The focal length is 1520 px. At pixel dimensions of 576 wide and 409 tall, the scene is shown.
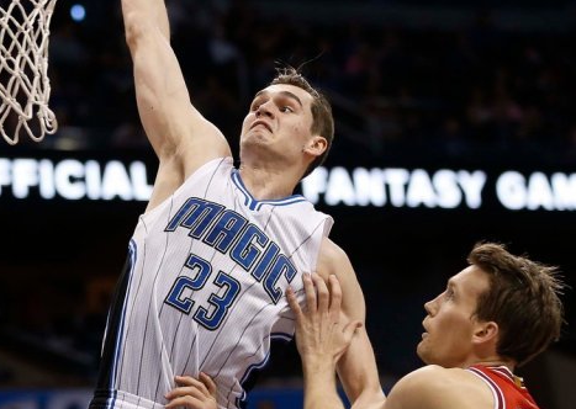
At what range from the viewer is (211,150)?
16.4 feet

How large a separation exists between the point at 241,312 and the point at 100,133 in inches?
430

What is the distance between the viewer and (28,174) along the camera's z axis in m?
15.1

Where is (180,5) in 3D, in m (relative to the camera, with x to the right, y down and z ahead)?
(-1.28, -2.37, 18.06)

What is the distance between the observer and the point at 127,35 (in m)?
5.31

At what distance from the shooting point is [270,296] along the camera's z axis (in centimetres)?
476

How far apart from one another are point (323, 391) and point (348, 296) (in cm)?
42

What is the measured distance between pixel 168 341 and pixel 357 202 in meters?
11.7

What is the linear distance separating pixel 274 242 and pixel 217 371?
45 cm

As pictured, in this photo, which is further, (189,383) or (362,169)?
(362,169)

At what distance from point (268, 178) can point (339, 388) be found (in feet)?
29.1

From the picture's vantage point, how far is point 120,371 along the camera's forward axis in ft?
15.3

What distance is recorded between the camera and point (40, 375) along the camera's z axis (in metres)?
14.9

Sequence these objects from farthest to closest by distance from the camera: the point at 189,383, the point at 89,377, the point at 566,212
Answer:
the point at 566,212 → the point at 89,377 → the point at 189,383

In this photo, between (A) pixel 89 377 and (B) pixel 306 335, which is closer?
(B) pixel 306 335

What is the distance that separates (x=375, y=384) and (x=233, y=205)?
28.7 inches

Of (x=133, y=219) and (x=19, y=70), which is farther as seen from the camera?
(x=133, y=219)

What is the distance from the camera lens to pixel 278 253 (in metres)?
4.82

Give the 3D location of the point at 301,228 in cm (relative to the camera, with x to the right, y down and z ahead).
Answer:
(4, 8, 491)

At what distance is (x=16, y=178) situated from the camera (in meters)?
15.0

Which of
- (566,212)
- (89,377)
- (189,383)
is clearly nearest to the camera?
(189,383)

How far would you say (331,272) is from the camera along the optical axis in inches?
195

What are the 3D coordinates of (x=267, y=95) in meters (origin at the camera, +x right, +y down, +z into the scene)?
(-0.07, -0.36, 5.06)
